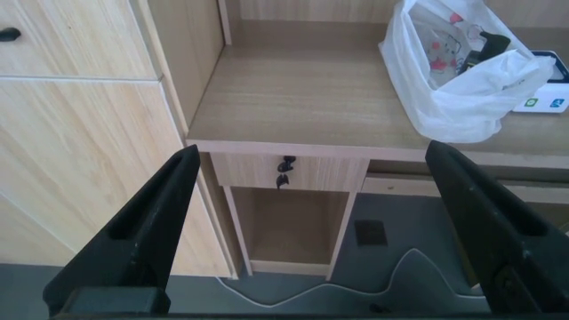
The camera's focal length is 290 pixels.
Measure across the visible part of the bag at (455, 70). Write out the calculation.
Actual size ≈ 24.3 cm
Opposite edges: (392, 19), (506, 112)
Apparent size = √((506 − 392)² + (112 − 19)²) = 147 px
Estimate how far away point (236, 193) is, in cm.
62.4
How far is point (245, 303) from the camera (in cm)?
86.4
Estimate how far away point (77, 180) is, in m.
0.518
